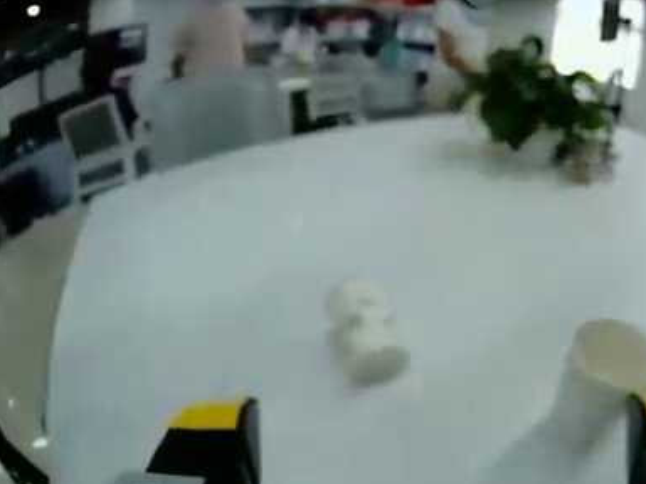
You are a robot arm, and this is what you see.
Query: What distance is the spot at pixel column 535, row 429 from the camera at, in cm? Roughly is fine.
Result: I'd estimate 24cm.
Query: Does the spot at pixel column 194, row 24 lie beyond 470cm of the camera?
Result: No.
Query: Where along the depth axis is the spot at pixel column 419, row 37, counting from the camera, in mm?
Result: I'd say 4873mm.
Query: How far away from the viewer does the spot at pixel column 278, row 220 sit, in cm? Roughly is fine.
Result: Depth: 63cm.
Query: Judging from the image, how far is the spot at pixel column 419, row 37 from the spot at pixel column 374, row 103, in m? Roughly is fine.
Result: approx 3.09m
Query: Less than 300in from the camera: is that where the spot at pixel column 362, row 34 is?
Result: Yes.
